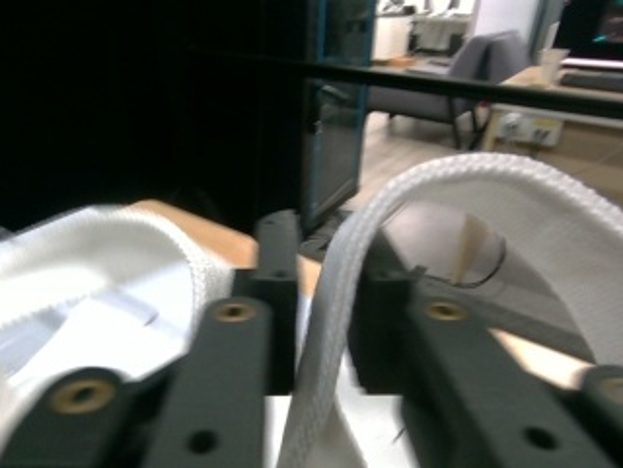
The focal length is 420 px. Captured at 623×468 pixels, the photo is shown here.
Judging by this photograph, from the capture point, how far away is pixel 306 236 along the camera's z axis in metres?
1.867

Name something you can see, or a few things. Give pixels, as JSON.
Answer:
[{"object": "handle strap", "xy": [481, 195]}]

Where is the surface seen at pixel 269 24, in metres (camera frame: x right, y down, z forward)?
(-0.131, -0.649, 1.302)

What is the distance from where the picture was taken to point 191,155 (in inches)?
64.82

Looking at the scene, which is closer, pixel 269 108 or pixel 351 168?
pixel 269 108

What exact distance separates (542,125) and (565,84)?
198 millimetres

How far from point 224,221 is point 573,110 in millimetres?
1233

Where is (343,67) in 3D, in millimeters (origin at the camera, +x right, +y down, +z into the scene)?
(85, -451, 1150)

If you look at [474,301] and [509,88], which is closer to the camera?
[509,88]

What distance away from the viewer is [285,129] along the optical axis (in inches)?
59.35

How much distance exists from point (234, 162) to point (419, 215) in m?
1.086

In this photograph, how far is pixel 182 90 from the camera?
4.896 ft

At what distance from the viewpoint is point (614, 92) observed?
130.1 centimetres

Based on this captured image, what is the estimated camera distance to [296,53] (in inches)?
54.88

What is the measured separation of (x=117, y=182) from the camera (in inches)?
56.43

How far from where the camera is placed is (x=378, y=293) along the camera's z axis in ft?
0.255

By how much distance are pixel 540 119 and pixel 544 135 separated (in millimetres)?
48

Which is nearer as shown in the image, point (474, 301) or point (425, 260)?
point (474, 301)
